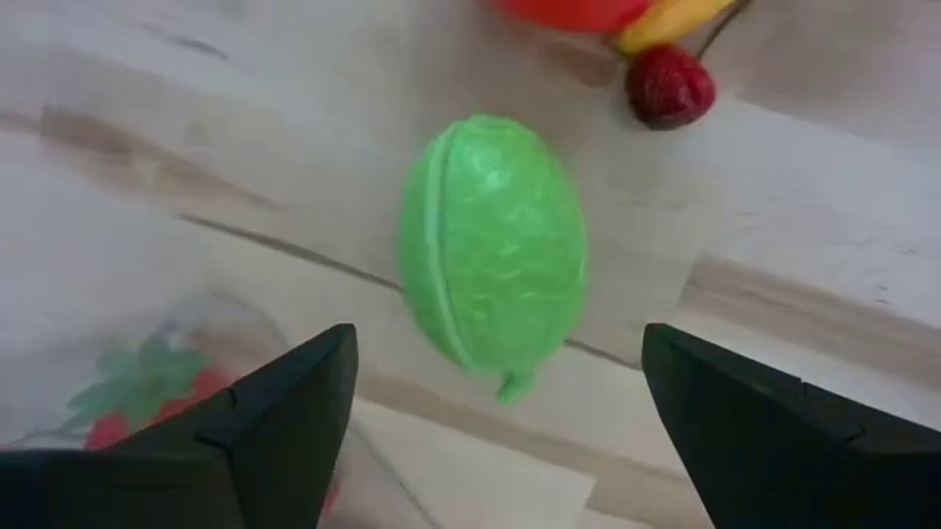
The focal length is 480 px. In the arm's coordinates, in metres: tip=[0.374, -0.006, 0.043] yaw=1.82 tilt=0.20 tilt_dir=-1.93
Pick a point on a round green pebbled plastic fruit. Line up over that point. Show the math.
Round green pebbled plastic fruit: pixel (491, 235)
Going straight down, the gripper lands at: (516, 328)
Offset right in the image ≈ -0.005 m
Offset up in the image ≈ 0.023 m
Image right, in the arm's axes = (cos(yaw), sin(yaw)) = (cos(1.82), sin(1.82)) = (-0.247, 0.969)
Image up, in the arm's axes = (-sin(yaw), cos(yaw)) = (-0.969, -0.247)
Move = offset right · image right + offset up · image up = -0.005 · (-0.247, 0.969) + 0.023 · (-0.969, -0.247) = (-0.021, -0.011) m
Goal = tip + move = (0.374, -0.006) + (-0.021, -0.011) = (0.353, -0.017) m
Distance to move = √((-0.021)² + (-0.011)²) = 0.024 m
Lined up already (within 0.02 m)? 0.024 ≥ 0.02, so no
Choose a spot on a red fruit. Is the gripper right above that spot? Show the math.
Red fruit: pixel (671, 87)
Going straight down, the gripper lands at: (516, 328)
Offset right in the image ≈ 0.036 m
Offset up in the image ≈ 0.058 m
Image right, in the arm's axes = (cos(yaw), sin(yaw)) = (cos(1.82), sin(1.82)) = (-0.247, 0.969)
Image up, in the arm's axes = (-sin(yaw), cos(yaw)) = (-0.969, -0.247)
Move = offset right · image right + offset up · image up = 0.036 · (-0.247, 0.969) + 0.058 · (-0.969, -0.247) = (-0.065, 0.021) m
Goal = tip + move = (0.374, -0.006) + (-0.065, 0.021) = (0.309, 0.015) m
Distance to move = √((-0.065)² + 0.021²) = 0.068 m
Lined up (within 0.02 m)? 0.068 ≥ 0.02, so no
